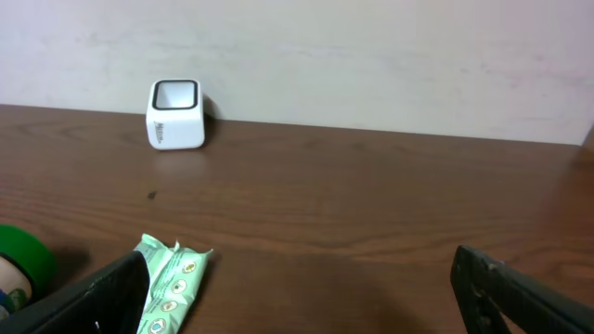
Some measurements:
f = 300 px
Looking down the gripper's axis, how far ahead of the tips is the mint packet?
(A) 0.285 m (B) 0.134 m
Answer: B
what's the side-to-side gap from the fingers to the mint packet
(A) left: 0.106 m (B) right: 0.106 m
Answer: A
